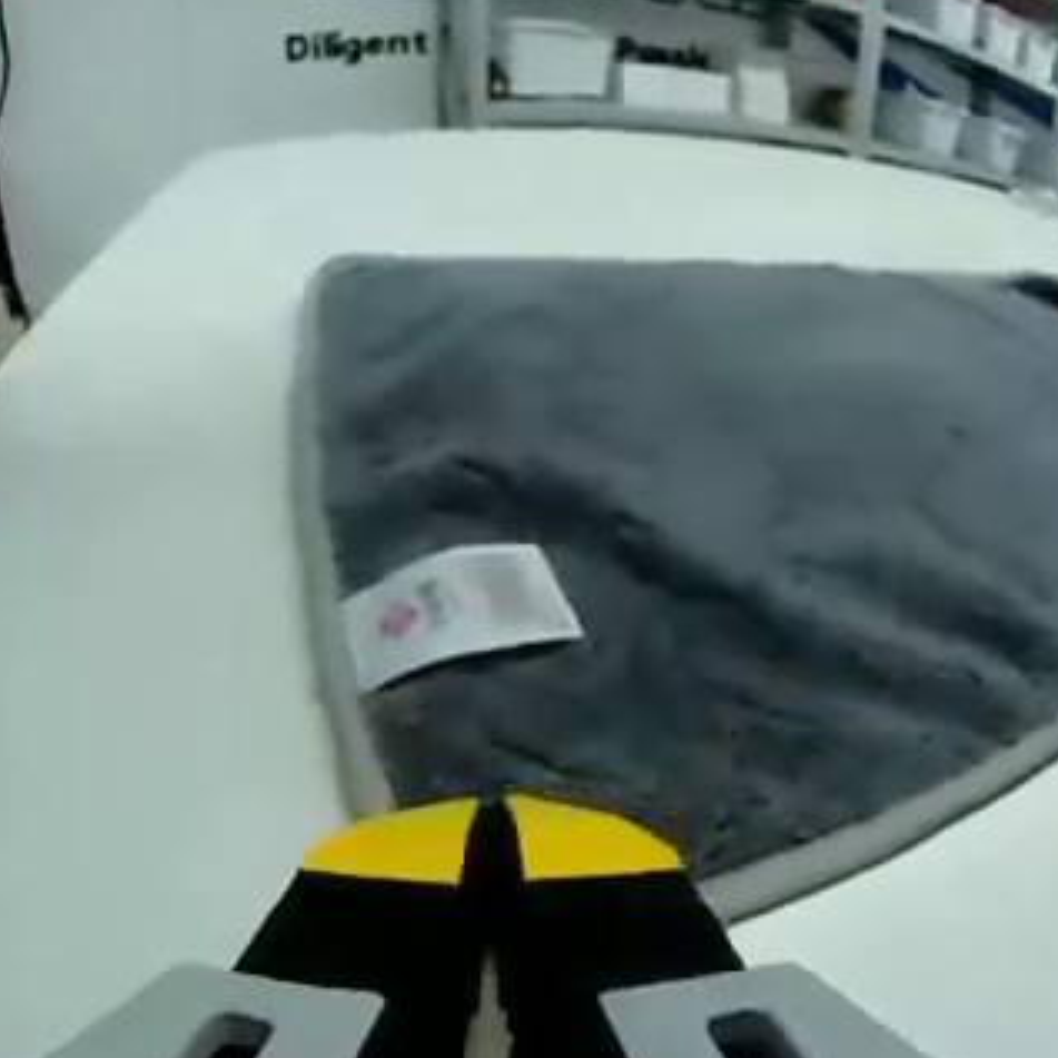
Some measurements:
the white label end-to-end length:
5.1 centimeters
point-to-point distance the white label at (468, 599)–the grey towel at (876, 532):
12.4 centimeters
